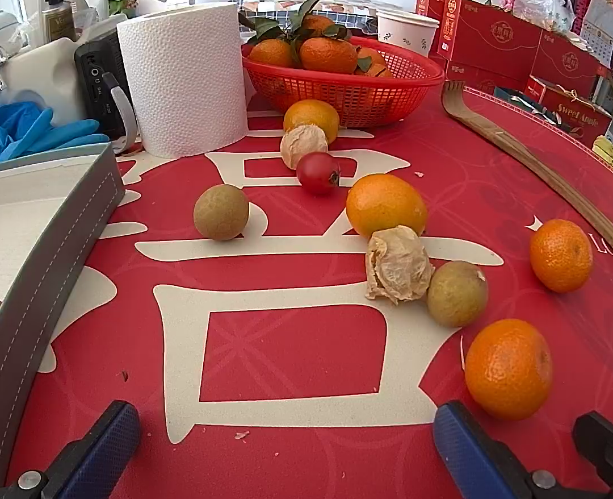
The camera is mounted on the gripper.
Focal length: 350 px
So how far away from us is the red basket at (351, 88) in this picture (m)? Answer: 0.210 metres.
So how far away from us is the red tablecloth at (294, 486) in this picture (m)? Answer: 0.090 metres.
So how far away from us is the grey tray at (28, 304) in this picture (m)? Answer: 0.104 metres.
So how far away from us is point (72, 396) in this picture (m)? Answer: 0.103 metres.
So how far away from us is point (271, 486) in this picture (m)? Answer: 0.089 metres.
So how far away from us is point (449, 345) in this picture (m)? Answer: 0.129 metres.
